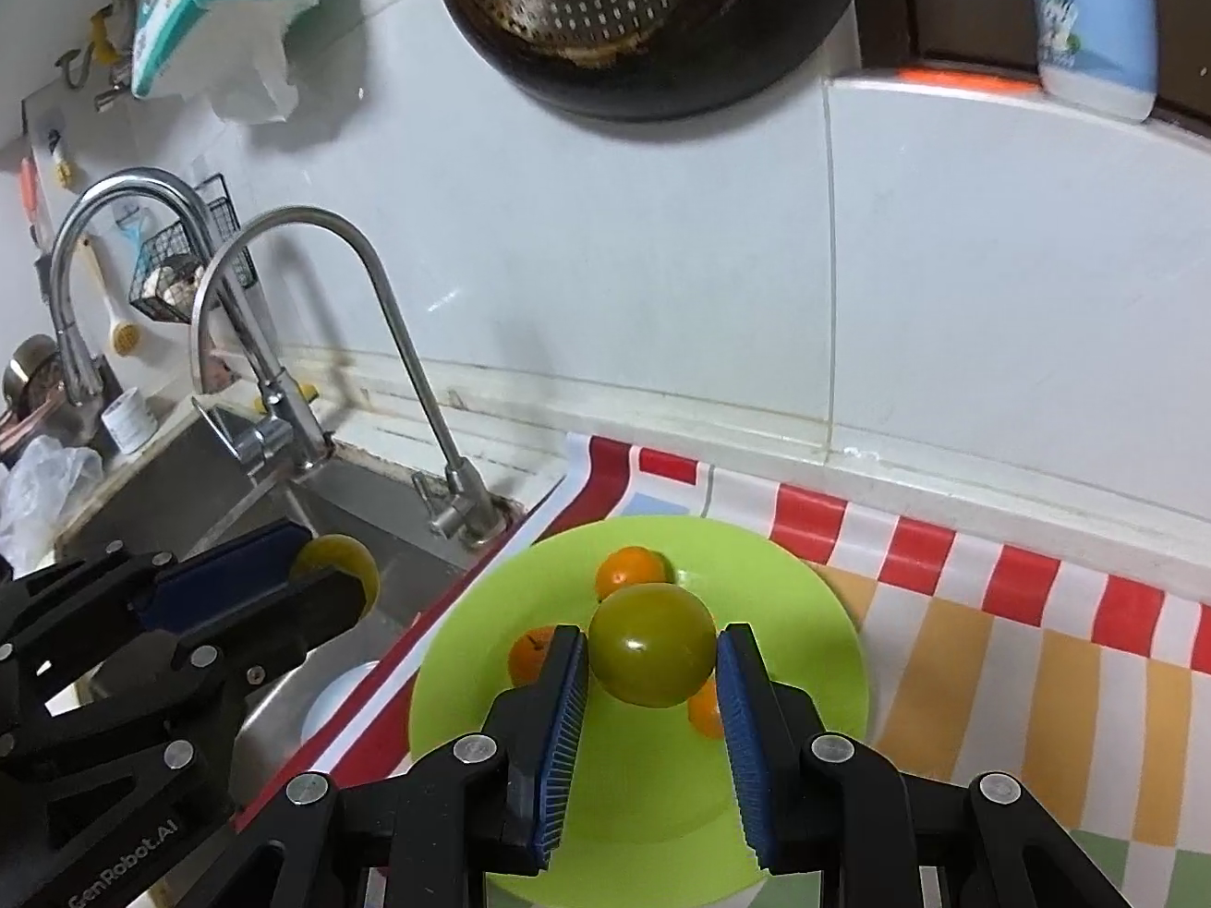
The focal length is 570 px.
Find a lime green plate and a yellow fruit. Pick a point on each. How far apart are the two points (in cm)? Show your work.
Lime green plate: pixel (650, 843), depth: about 20.2 cm
Yellow fruit: pixel (650, 638), depth: about 11.4 cm
Difference across the image: about 11.5 cm
Depth difference = 20.2 - 11.4 = 8.8 cm
Straight-line distance = sqrt(difference across the image^2 + depth difference^2) = sqrt(11.5^2 + 8.8^2) = 14.5 cm
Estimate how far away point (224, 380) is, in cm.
74.2
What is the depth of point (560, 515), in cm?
37.9
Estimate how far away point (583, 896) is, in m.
0.180
